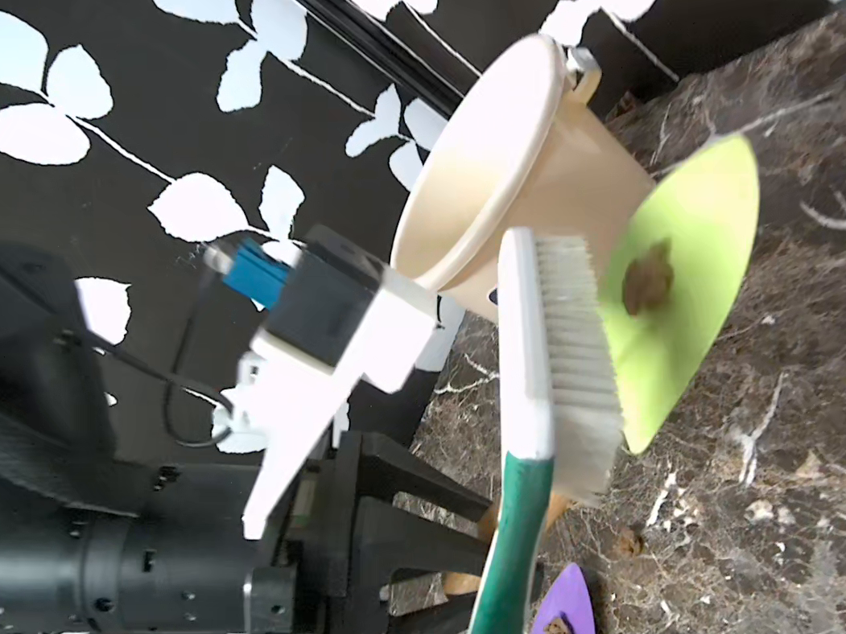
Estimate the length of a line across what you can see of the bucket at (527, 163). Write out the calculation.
True size ≈ 20.6 cm
Edges: (460, 303), (599, 75)
Size in pixels = √((599 - 460)² + (303 - 75)²) = 267 px
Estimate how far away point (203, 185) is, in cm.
66.3
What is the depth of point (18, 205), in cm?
57.7
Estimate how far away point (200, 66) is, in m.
0.654
